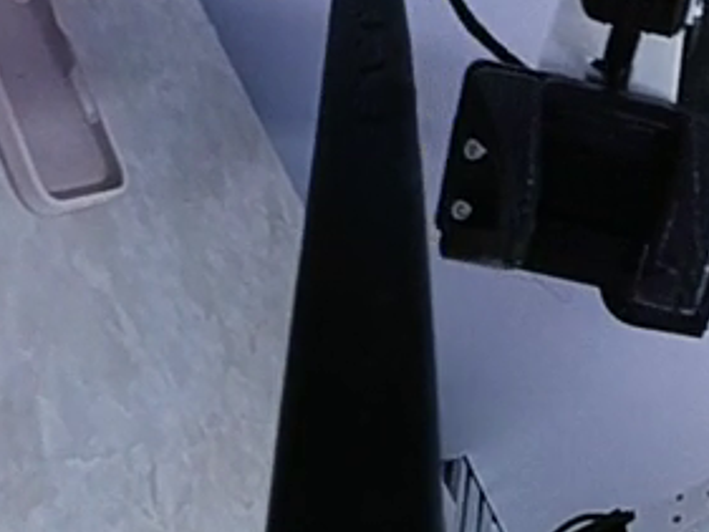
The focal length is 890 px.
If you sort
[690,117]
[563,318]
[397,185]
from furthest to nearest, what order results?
[563,318] > [690,117] > [397,185]

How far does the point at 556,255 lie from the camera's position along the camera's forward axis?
12.61 inches

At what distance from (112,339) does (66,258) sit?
0.131 feet

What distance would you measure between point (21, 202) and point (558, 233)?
21.3 centimetres

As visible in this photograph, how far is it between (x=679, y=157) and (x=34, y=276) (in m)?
0.245

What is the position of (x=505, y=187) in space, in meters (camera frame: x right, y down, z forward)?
(0.052, -0.027, 0.301)

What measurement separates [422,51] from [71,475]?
1.638 feet

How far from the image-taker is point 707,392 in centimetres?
75.5

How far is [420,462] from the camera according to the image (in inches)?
2.56

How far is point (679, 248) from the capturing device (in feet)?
0.975

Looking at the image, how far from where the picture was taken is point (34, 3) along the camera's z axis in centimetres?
40.7

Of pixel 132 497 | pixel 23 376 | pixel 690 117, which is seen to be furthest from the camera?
pixel 132 497

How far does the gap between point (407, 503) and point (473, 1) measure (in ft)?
2.220

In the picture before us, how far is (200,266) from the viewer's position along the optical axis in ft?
1.575

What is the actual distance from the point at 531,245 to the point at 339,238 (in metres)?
0.240

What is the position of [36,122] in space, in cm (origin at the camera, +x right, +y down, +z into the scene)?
(-13.9, -6.3, 37.2)

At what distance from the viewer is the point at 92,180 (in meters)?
0.400

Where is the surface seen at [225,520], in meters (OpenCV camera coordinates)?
(-0.059, 0.117, 0.397)

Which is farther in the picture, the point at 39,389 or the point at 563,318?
the point at 563,318

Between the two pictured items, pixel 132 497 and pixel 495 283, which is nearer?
pixel 132 497

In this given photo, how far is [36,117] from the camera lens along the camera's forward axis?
14.70 inches

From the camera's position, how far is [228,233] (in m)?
0.533

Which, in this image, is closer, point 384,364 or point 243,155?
point 384,364
